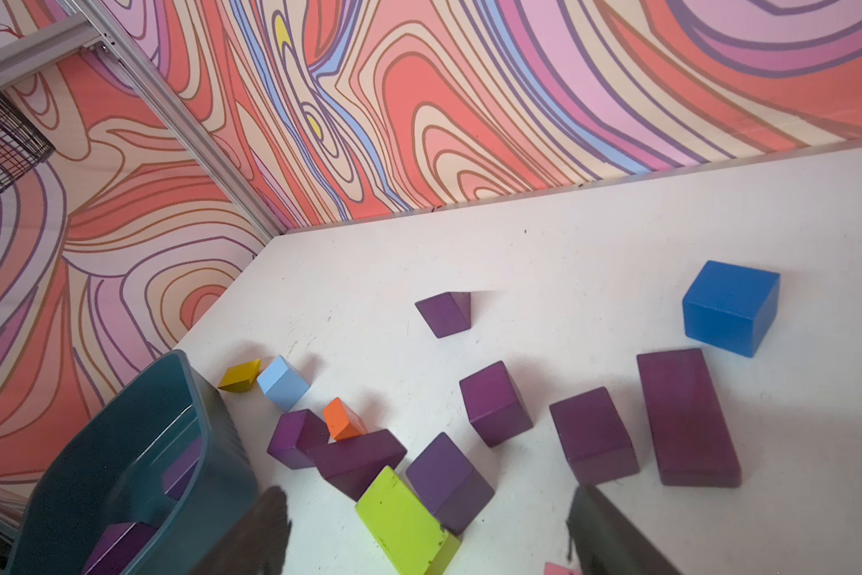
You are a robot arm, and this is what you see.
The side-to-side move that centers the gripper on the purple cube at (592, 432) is 76 mm right.
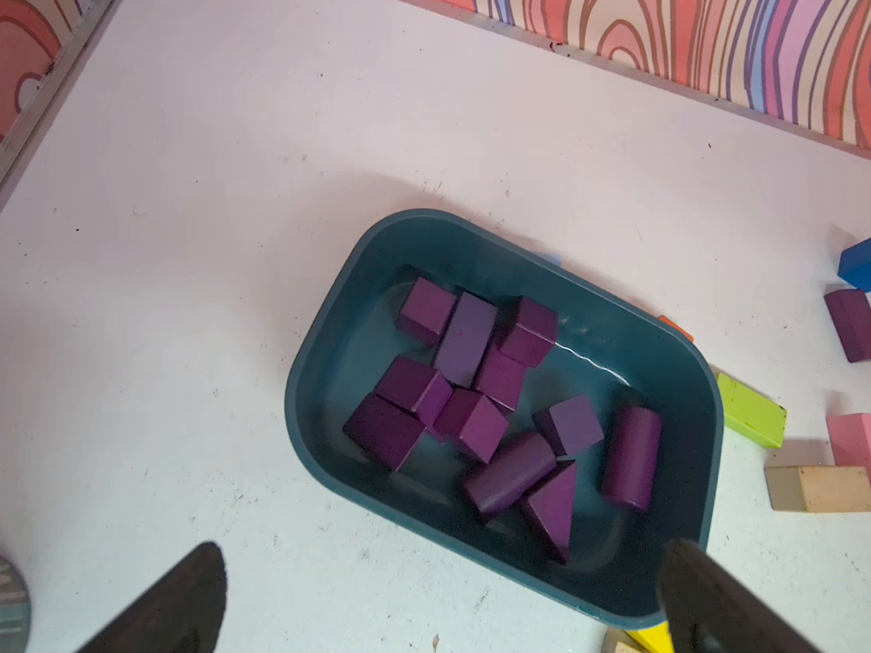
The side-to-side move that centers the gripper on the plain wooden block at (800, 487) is 248 mm right.
